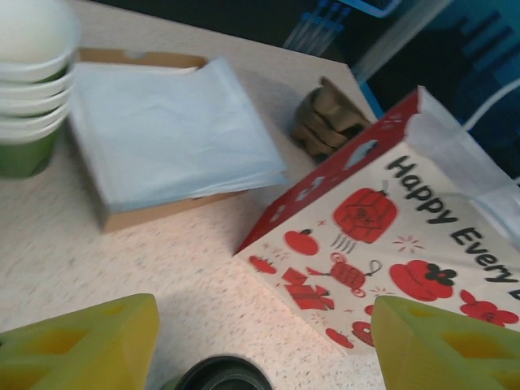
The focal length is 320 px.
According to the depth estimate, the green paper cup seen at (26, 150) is twenty-seven centimetres from the camera.
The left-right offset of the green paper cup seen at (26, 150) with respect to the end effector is twenty-one centimetres to the left.
